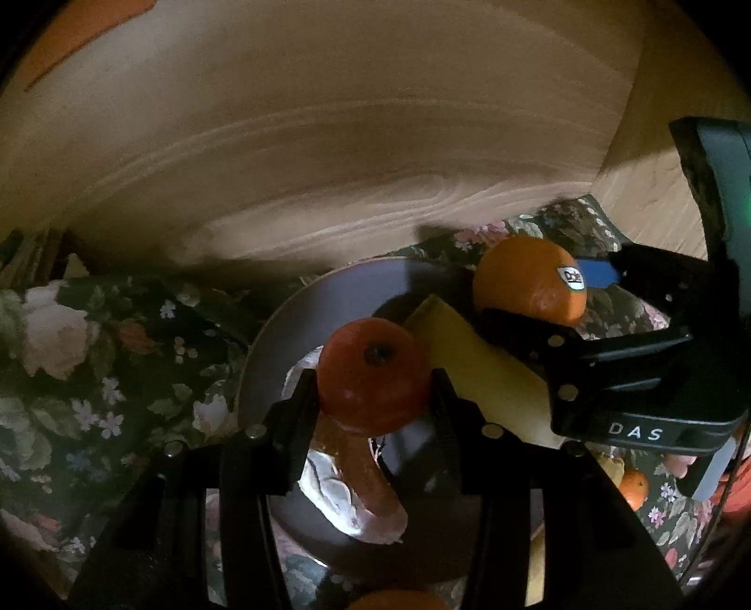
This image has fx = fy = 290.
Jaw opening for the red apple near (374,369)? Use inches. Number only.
1.6
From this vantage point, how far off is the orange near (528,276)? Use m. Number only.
0.121
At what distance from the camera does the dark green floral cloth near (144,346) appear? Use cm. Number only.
10.8
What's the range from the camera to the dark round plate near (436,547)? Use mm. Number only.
101
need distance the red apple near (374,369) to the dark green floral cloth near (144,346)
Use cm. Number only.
11.4
